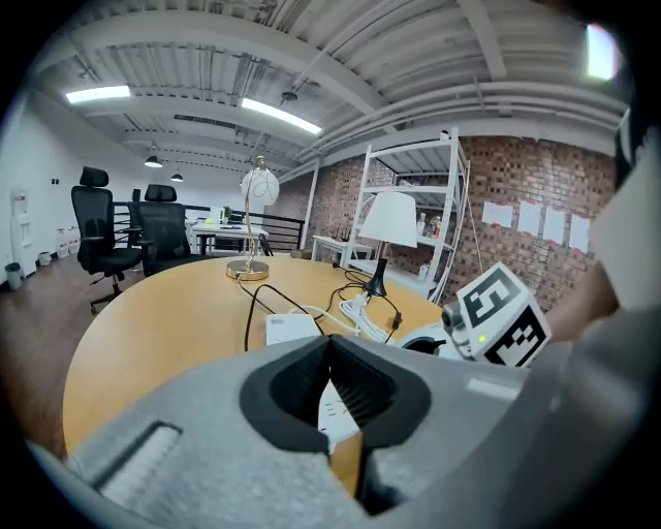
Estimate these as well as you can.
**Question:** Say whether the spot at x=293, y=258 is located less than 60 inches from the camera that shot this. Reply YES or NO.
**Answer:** YES.

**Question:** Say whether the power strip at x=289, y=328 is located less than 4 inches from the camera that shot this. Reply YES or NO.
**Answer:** NO.

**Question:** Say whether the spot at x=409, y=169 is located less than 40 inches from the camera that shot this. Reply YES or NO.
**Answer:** NO.

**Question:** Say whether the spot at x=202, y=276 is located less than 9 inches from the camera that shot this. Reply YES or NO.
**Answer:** NO.

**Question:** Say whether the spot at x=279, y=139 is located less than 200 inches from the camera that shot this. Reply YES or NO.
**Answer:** YES.

